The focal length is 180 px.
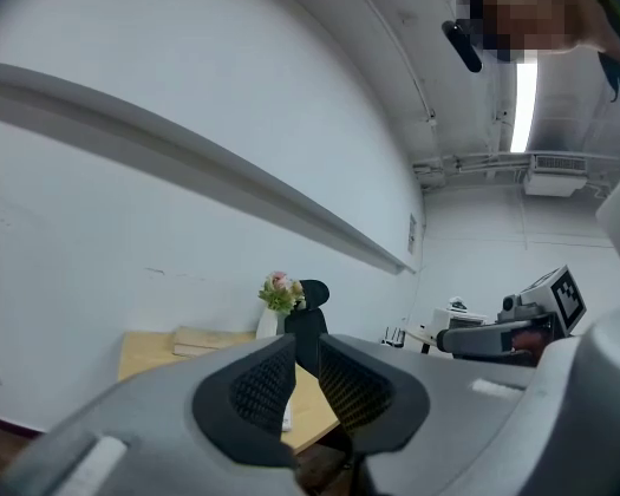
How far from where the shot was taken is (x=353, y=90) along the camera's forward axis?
126.5cm

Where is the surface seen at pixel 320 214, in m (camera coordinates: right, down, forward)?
(0.068, -0.215, 1.115)

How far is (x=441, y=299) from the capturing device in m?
2.507

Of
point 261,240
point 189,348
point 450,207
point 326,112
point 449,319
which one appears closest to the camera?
point 189,348

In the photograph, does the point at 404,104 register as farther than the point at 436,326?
Yes

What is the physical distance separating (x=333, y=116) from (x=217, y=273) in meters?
1.211

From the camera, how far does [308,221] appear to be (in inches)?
45.09

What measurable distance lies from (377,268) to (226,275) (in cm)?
164.8

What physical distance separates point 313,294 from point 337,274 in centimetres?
48.6

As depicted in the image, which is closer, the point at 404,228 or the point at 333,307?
the point at 333,307

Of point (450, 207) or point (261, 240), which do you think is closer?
point (261, 240)

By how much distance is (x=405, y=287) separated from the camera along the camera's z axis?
278.4 centimetres

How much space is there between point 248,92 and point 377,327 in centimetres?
251.7

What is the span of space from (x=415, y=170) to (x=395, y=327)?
2.690 meters

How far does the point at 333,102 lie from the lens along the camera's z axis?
1.056 m

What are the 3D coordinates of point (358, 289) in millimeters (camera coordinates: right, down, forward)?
(467, 404, 1657)

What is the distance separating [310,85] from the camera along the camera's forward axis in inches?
34.72

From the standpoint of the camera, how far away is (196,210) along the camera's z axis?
66.6cm

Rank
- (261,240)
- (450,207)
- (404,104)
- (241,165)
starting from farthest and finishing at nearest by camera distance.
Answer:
1. (450,207)
2. (404,104)
3. (261,240)
4. (241,165)

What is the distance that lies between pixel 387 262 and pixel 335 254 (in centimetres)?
114.9

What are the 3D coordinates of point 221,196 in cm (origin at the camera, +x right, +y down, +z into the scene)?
(-40.1, -23.4, 74.0)

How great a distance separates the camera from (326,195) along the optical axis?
1.006m

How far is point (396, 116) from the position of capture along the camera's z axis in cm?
183.8
